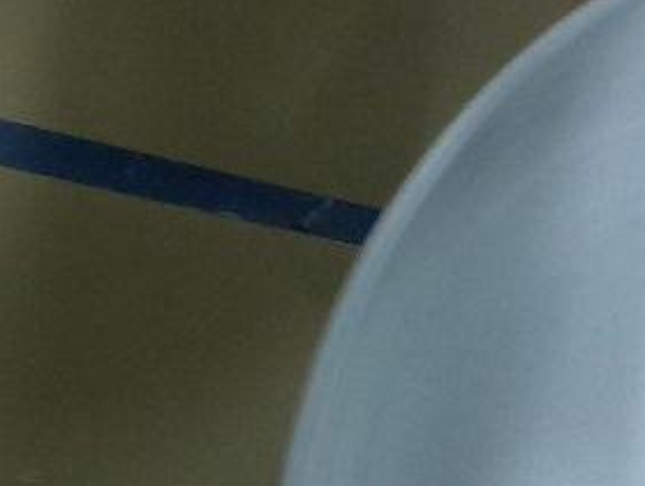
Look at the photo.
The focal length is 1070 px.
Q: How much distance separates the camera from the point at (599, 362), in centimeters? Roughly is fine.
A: 21 centimeters, roughly.
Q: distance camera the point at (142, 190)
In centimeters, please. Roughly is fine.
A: About 22 centimeters.
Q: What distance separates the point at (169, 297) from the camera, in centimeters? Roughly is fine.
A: It's about 22 centimeters away.
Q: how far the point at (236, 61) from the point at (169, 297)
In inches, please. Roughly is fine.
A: They're about 2 inches apart.
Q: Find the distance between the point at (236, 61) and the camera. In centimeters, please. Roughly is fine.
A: Roughly 22 centimeters.
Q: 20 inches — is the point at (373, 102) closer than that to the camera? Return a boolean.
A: true
